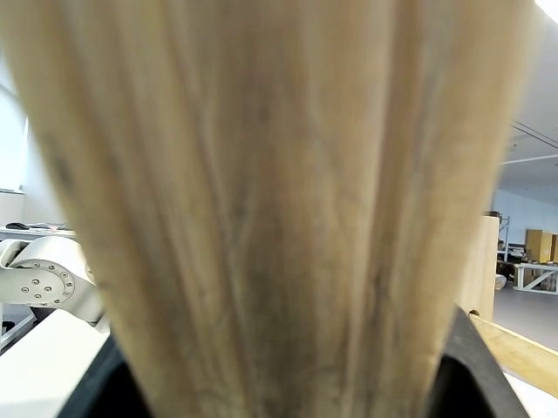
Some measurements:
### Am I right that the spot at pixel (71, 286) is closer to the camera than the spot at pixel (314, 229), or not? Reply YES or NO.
NO

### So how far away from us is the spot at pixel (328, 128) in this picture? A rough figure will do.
42 millimeters

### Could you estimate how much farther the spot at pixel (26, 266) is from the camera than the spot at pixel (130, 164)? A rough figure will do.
205 millimeters

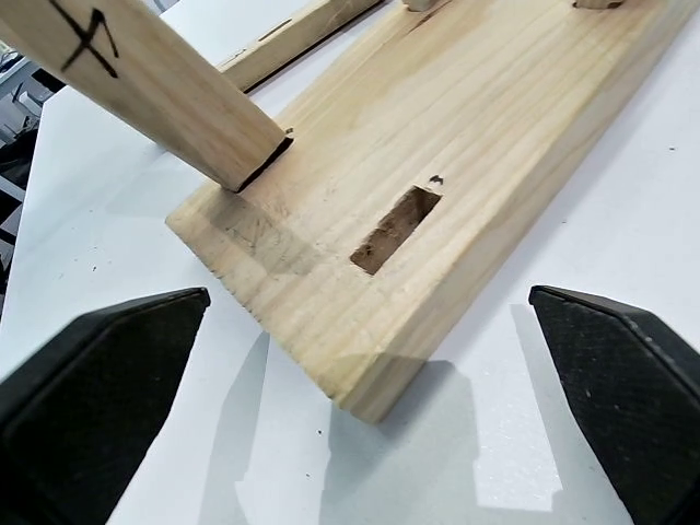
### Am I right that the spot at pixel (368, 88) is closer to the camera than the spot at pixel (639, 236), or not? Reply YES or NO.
NO

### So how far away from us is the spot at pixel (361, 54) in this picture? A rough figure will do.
181 millimeters

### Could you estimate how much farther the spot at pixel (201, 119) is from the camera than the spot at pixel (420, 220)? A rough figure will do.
25 millimeters

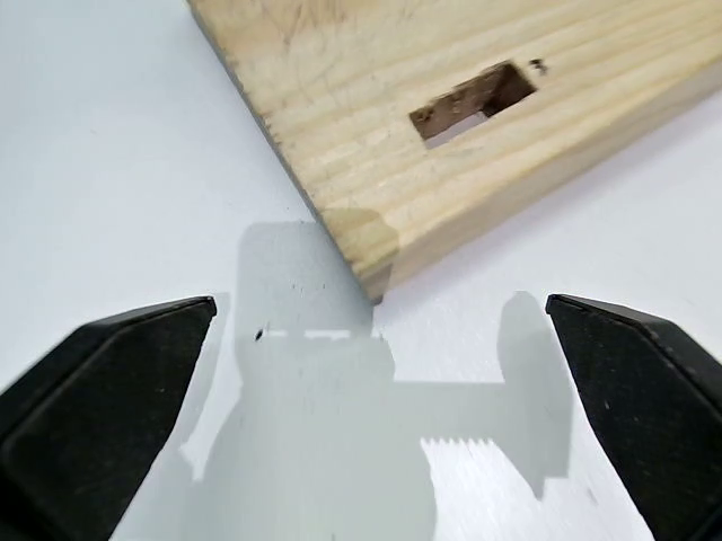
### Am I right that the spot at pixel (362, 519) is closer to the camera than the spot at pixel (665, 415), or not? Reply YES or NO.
NO

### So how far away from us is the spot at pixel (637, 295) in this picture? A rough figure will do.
115 millimeters

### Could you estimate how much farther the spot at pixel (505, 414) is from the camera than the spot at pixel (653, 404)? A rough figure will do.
43 millimeters

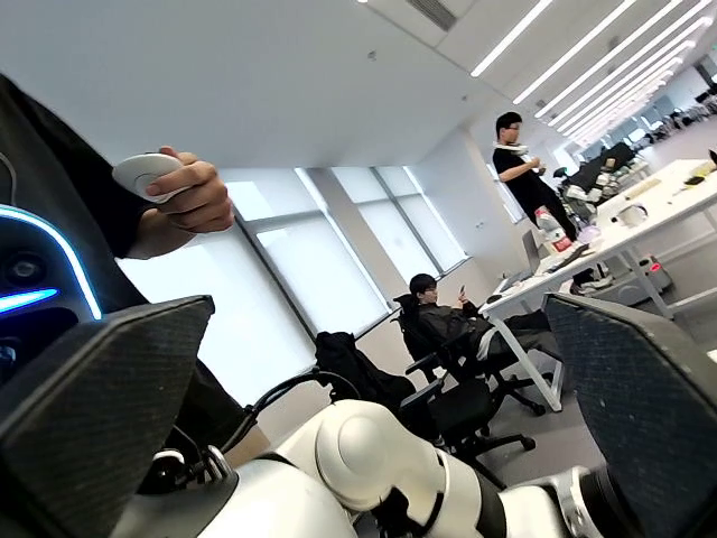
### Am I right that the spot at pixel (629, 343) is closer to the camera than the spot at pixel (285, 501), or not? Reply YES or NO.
YES

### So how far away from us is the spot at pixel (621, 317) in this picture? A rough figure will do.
68 millimeters

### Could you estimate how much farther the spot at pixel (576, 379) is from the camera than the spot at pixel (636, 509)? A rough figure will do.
21 millimeters

